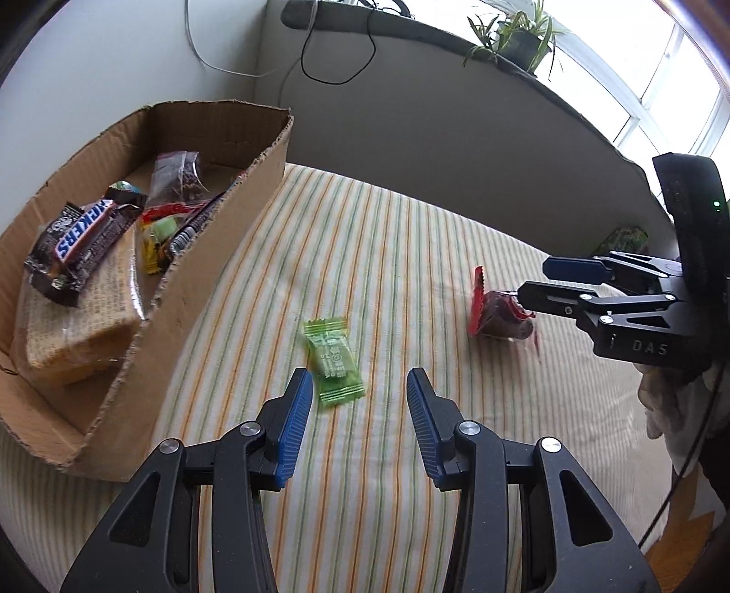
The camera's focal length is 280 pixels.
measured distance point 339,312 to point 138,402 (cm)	12.1
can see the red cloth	No.
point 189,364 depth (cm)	12.7
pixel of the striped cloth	411,237
